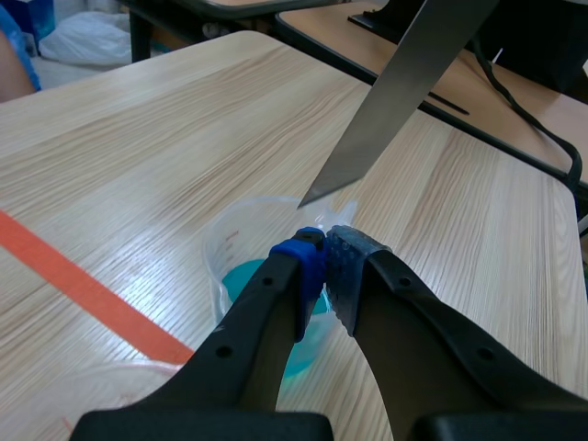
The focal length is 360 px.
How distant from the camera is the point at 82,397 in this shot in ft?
0.69

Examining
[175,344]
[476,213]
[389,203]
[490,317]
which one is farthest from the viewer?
[476,213]

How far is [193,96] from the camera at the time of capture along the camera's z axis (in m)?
0.46

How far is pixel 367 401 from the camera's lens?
0.25 m

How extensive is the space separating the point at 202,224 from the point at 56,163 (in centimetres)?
14.6

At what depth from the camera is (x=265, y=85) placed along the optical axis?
1.735ft

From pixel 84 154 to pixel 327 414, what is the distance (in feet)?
1.03

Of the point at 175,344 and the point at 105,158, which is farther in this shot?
the point at 105,158

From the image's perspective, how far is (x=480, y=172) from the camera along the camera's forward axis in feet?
1.69

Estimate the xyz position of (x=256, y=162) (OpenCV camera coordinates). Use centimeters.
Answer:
(-4.5, -7.3, 40.1)

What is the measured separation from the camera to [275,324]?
0.267 ft

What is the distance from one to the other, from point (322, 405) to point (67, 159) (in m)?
0.31

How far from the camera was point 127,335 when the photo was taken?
23.9 centimetres

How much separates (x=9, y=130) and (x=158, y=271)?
21.8cm

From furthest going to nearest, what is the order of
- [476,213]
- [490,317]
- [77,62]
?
[77,62]
[476,213]
[490,317]

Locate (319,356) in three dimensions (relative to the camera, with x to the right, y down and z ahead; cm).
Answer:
(1.6, 9.4, 26.3)

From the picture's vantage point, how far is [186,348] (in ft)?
0.80

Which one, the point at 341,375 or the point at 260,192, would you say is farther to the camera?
the point at 260,192

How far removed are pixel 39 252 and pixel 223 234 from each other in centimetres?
15.0

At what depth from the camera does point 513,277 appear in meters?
0.38

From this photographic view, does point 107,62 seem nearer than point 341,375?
No

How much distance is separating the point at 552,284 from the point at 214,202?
0.37 metres

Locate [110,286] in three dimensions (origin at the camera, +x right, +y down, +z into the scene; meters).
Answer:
(-0.135, 0.042, 0.260)
